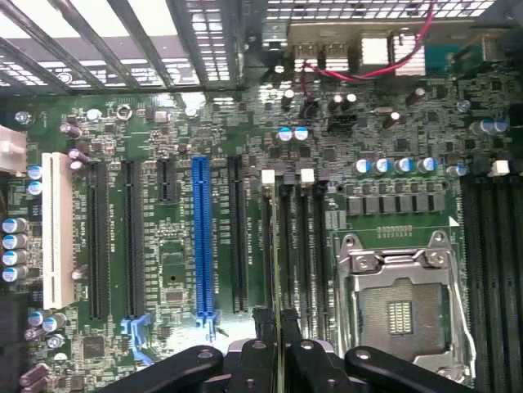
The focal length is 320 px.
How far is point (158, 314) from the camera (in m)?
0.188
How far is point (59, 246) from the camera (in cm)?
17.5
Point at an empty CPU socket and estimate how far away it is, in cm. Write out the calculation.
Position in the image: (400, 310)
Endpoints: (338, 304), (460, 300)
Apparent size = sqrt((460 - 338)^2 + (304 - 300)^2) = 122 px
Physical size: about 7.5 cm
Depth = focal length * physical size / apparent size = 320 * 7.5 / 122 = 19.7 cm
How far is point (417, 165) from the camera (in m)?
0.199
